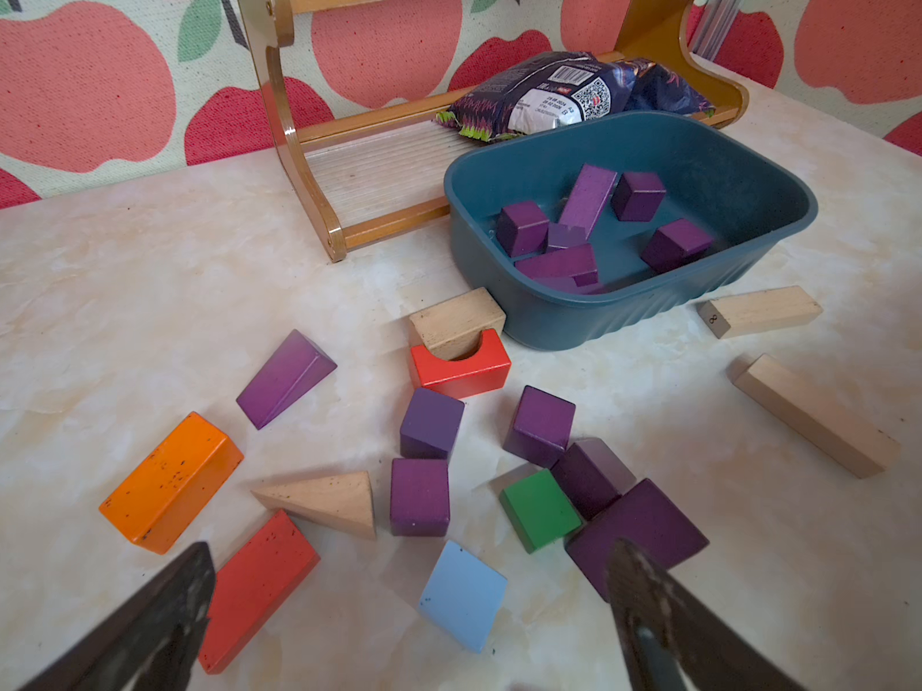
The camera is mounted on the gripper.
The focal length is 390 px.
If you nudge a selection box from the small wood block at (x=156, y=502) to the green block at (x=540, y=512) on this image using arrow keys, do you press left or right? right
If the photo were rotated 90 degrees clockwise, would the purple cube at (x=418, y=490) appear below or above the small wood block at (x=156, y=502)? below
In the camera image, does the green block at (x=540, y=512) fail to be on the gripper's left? yes
